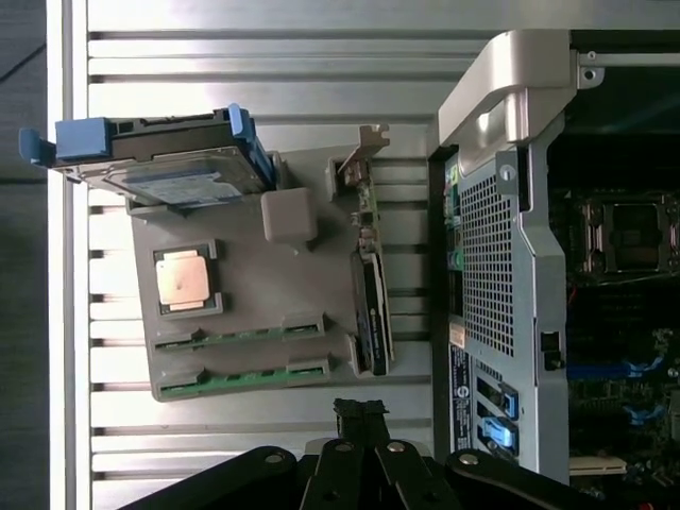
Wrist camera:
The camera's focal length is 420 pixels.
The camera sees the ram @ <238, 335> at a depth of 0.359 m.
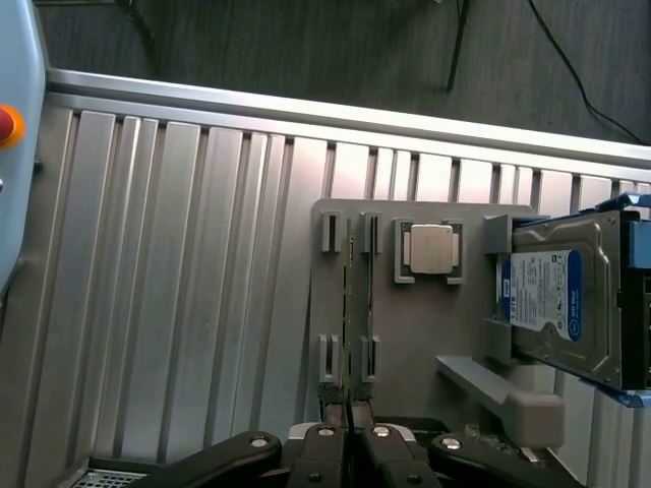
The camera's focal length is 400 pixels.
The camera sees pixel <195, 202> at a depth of 0.370 m.
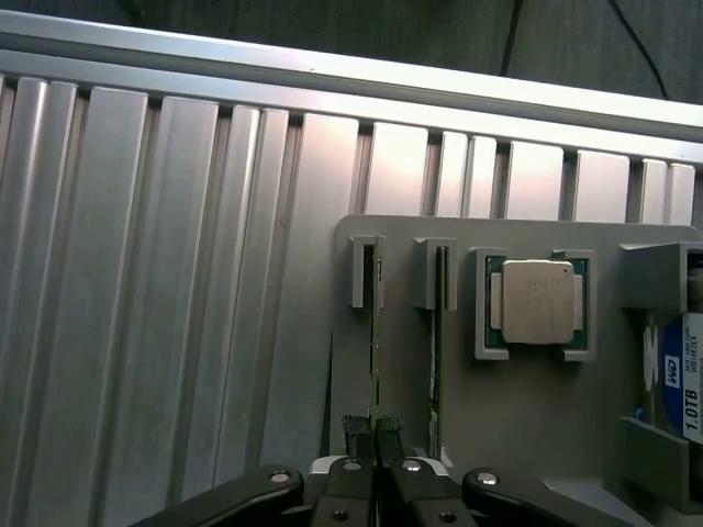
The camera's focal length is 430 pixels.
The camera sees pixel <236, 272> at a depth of 0.238 m.
